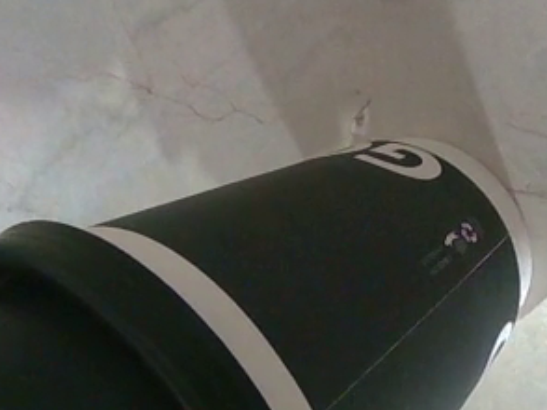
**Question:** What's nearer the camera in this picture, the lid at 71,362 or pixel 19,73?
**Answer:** lid at 71,362

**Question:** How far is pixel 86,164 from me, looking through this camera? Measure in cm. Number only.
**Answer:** 30.2

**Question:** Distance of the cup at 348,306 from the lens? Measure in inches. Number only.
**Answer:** 4.7

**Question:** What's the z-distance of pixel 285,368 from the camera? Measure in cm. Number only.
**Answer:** 10.6

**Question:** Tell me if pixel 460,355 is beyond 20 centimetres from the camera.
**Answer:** No.

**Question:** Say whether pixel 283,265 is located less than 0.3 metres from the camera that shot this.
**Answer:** Yes.

